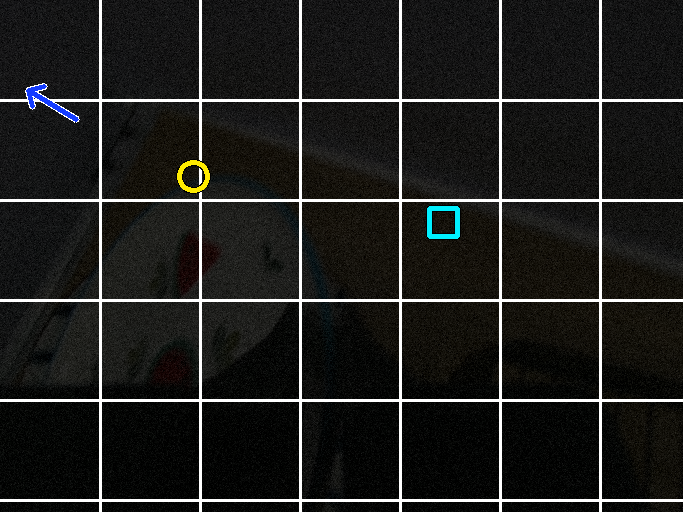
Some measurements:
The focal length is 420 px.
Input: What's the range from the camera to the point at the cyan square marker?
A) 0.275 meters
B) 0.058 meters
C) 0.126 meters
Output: A
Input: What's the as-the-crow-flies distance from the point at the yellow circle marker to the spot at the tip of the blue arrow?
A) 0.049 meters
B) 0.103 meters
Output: B
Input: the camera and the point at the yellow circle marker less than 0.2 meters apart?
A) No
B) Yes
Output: A
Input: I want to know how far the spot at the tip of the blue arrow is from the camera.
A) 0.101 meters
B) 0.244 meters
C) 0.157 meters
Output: B
